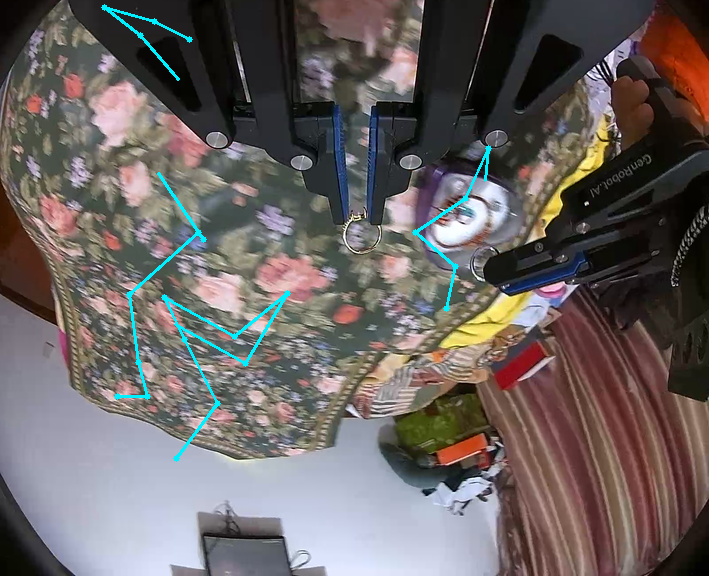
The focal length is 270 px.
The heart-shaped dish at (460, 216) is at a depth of 22.3 cm.
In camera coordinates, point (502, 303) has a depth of 46.4 cm.
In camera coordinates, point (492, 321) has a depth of 48.9 cm.
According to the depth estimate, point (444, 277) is 30.3 cm from the camera.
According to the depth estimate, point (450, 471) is 121.4 cm from the camera.
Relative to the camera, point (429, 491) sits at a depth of 127.1 cm.
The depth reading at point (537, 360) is 95.6 cm.
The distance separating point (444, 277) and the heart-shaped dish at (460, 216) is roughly 9.6 cm.
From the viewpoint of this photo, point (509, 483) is 137.0 cm away.
